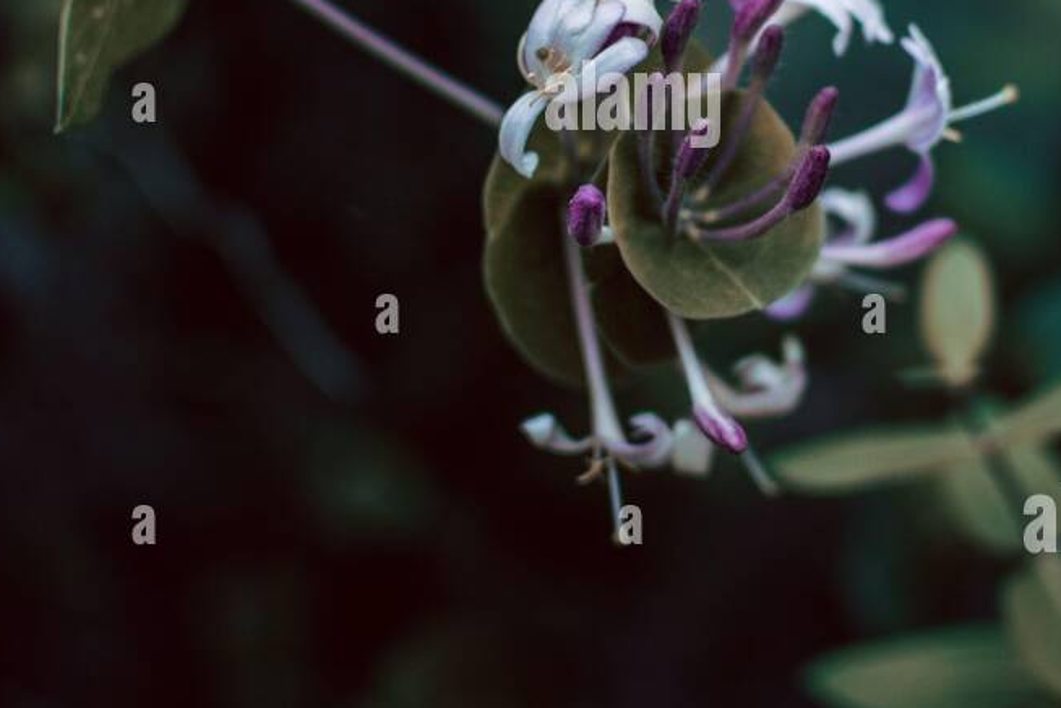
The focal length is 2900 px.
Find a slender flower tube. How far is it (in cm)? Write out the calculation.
Pixel: (859, 249)
Edges: (766, 307), (949, 220)
Size in the image = √((949 − 766)² + (307 − 220)²) = 203 px
Real size ≈ 2.5 cm
Distance from the camera = focal length × real size / size in the image = 2900 × 2.5 / 203 = 35.7 cm
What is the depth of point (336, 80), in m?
0.54
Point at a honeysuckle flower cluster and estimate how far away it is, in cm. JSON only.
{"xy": [700, 198], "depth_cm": 33.8}
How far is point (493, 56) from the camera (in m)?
0.56
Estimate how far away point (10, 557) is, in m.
0.52
